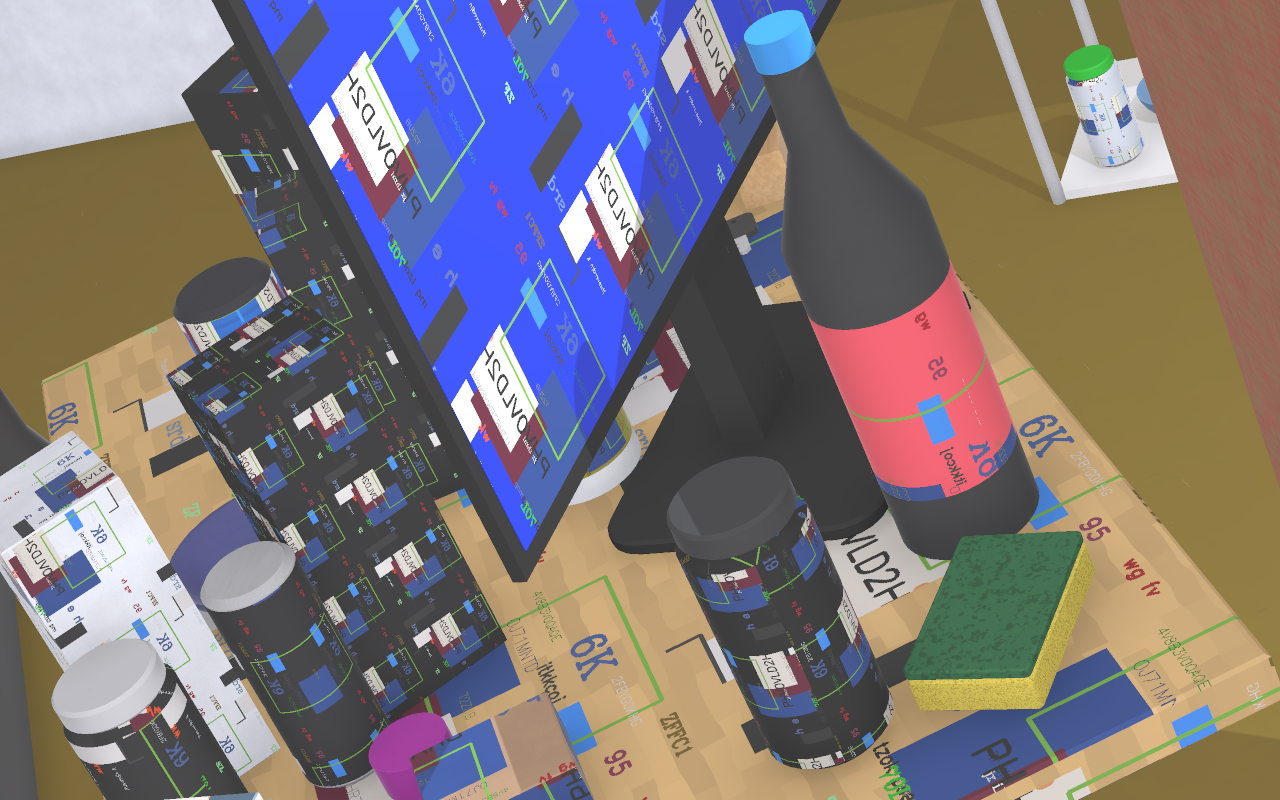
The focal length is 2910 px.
closest to lens, the cylinder at (400,750) or point (104,455): The cylinder at (400,750).
est. distance the jar at (779,612) to the box at (114,585): 0.37 m.
proximity winner point (570,523) vs the jar at (779,612): The jar at (779,612).
depth of the box at (114,585): 1.51 m.
